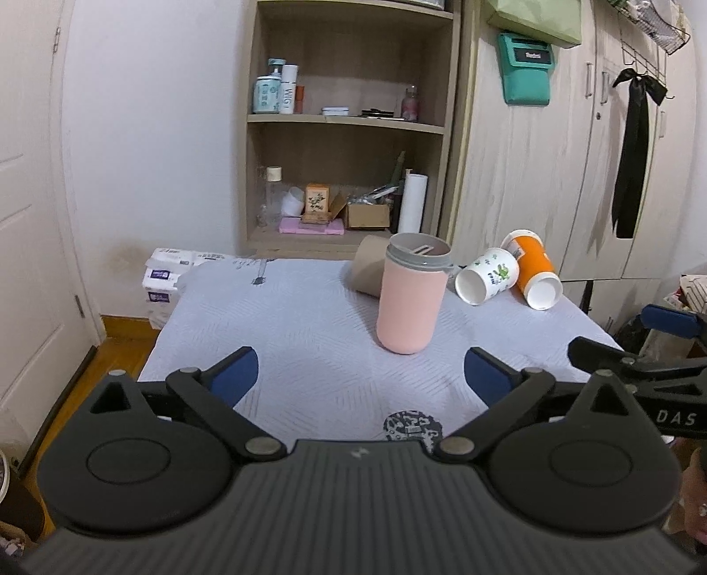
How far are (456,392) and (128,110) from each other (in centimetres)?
129.7

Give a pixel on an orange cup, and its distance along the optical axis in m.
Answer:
[533,270], 0.444 m

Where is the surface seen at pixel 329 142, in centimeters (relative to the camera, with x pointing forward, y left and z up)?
(97.0, 8.7, 40.8)

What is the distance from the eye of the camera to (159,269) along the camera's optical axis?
863mm

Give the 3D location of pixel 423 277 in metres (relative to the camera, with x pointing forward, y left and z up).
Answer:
(0.285, -0.058, -0.004)

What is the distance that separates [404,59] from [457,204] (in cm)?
52.2

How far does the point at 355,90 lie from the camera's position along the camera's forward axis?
0.90 meters

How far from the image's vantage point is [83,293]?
107.4 cm

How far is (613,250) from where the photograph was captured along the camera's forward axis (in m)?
0.86

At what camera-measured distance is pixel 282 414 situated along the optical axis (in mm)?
244

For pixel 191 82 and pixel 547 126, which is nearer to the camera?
pixel 547 126

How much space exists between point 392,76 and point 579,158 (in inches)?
23.92

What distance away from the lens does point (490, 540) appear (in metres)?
0.03

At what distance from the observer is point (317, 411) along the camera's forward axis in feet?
0.83

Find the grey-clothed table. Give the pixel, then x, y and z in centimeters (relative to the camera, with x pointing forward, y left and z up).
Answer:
[283,319], at (36.6, 8.4, -5.2)

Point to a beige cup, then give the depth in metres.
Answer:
(369, 270), 0.403 metres

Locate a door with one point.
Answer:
(27, 221)

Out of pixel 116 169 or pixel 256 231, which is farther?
pixel 116 169

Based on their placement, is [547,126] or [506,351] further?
[547,126]

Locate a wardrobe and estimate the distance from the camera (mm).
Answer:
(553, 168), 716 mm

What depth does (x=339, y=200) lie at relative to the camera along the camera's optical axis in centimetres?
97.4

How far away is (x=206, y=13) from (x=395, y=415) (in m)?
1.25
